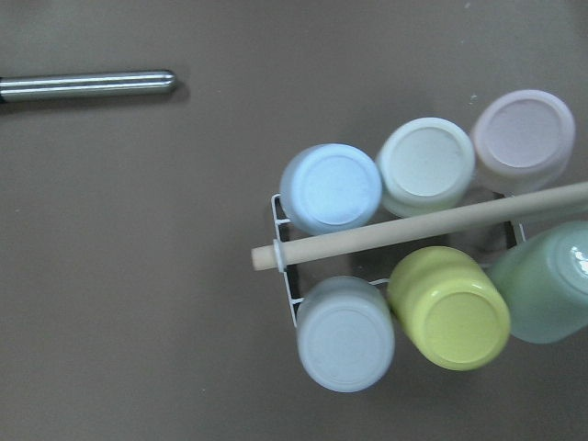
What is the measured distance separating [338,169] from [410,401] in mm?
252

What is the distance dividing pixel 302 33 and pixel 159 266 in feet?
0.922

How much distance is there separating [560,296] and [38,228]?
44.9 centimetres

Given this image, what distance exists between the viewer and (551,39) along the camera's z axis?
44.4 cm

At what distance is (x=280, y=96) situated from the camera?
17.27 inches

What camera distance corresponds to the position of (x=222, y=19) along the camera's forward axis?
45.1cm

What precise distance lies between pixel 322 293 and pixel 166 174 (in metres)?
0.224

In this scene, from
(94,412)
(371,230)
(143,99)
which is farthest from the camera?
(143,99)

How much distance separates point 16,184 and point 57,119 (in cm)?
7.6

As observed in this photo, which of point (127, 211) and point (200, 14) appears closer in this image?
point (127, 211)

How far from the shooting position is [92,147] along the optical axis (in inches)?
17.04

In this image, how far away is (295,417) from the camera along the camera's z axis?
0.398m

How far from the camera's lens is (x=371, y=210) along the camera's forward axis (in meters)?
0.274

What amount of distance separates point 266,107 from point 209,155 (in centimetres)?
7.7

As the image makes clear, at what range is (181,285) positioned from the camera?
414 millimetres

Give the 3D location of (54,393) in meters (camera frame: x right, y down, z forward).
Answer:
(-0.226, 0.161, 0.402)

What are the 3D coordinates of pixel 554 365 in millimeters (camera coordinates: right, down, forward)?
(246, 134, 402)

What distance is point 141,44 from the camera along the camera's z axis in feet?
1.466

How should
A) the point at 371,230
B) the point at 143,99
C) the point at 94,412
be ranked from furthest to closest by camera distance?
the point at 143,99 > the point at 94,412 > the point at 371,230

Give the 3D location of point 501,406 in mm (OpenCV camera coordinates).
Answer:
(193, 171, 398)

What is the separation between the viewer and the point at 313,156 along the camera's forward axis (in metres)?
0.270

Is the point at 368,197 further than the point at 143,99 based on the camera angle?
No

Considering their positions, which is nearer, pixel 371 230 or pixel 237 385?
pixel 371 230
